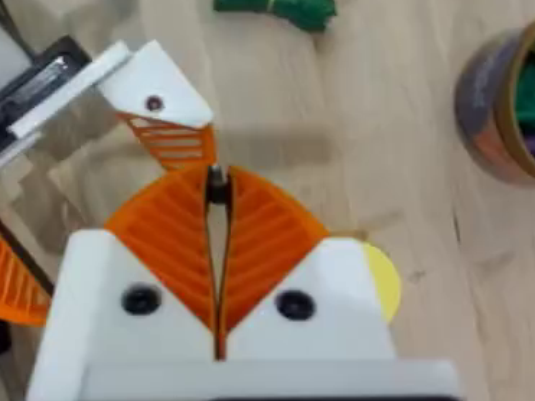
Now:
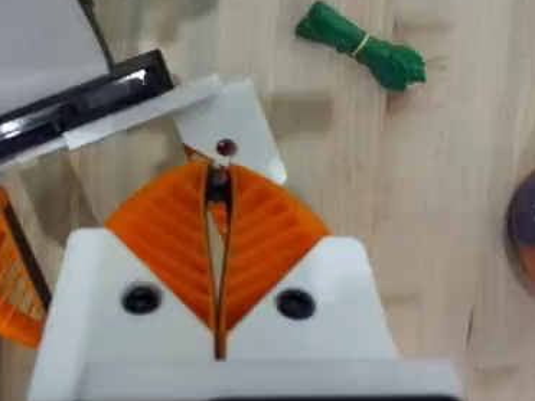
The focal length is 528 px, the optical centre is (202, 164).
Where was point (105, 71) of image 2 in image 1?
[29, 64]
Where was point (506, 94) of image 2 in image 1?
[418, 6]
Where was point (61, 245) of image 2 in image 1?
[61, 252]
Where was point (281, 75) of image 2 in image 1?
[213, 49]
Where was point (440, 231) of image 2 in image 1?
[399, 145]
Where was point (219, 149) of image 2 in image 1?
[148, 106]
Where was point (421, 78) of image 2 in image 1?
[333, 12]
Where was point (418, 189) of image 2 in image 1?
[367, 114]
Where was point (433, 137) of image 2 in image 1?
[365, 63]
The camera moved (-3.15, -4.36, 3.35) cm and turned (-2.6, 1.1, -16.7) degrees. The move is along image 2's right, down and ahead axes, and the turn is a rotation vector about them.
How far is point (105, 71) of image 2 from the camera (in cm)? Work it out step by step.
In image 1: (29, 64)
Lens distortion: small
Corrected for the turn = (29, 64) rotated by (2.6, -1.1, 16.7) degrees = (56, -9)
Parallax in y = -9 - 71 = -80 px
Pixels from centre = -9 - 164 = -173 px
Depth = (focal length * move down - pixels from centre * move ahead) / parallax = (528 * (-4.36) - (-173) * 3.35) / (-80) = (-2302.08 - (-579.55)) / (-80) = -1722.53 / (-80) = 21.5 cm
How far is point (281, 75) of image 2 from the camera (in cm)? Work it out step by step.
In image 1: (213, 49)
Lens distortion: small
Corrected for the turn = (213, 49) rotated by (2.6, -1.1, 16.7) degrees = (239, 31)
Parallax in y = 31 - 75 = -44 px
Pixels from centre = 31 - 164 = -133 px
Depth = (focal length * move down - pixels from centre * move ahead) / parallax = (528 * (-4.36) - (-133) * 3.35) / (-44) = (-2302.08 - (-445.55)) / (-44) = -1856.53 / (-44) = 42.2 cm
